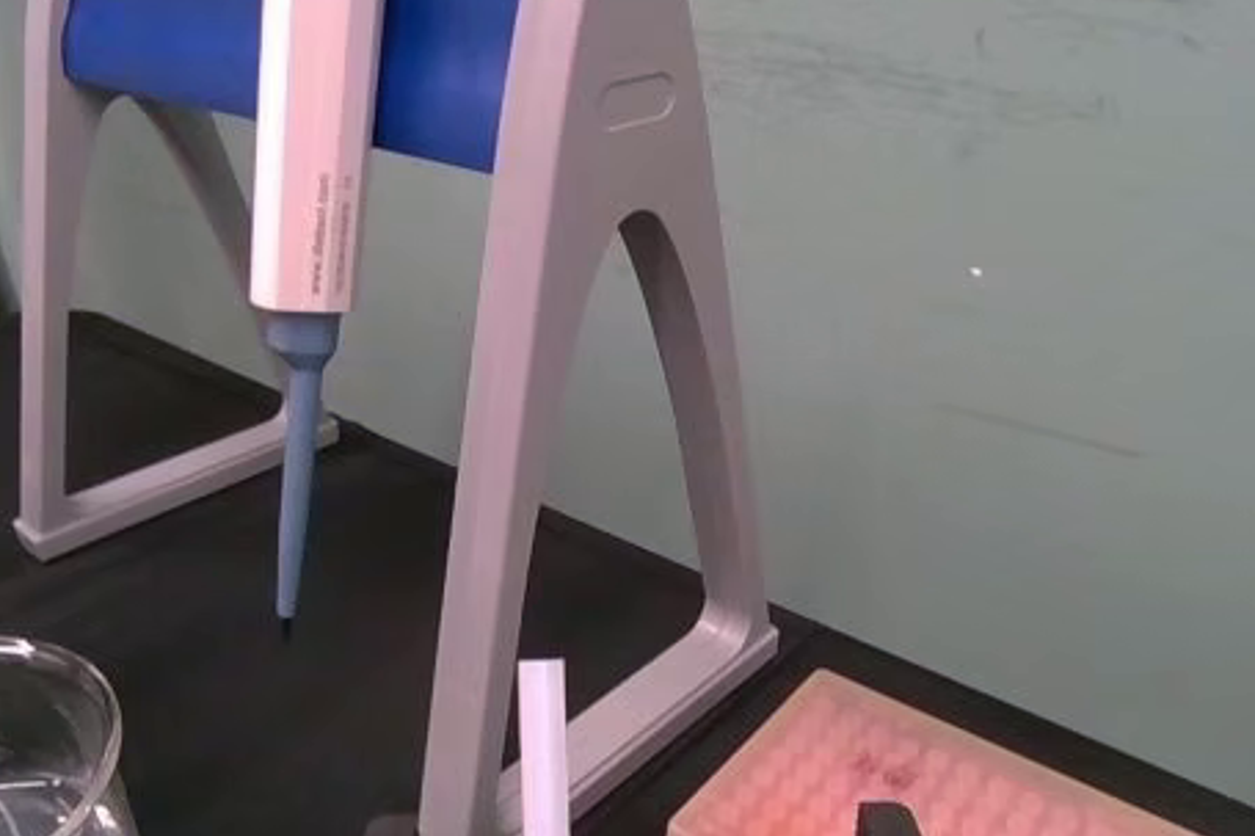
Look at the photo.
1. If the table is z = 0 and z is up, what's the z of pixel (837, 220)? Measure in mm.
about 76 mm
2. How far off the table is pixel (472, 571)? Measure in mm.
about 105 mm
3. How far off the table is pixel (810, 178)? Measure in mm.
about 98 mm
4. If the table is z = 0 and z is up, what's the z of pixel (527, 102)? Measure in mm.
about 222 mm
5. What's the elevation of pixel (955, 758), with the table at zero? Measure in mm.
about 52 mm
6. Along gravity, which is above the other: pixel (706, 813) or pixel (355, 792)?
pixel (706, 813)
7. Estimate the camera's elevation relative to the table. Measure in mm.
about 272 mm
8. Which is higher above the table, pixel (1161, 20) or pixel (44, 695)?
pixel (1161, 20)
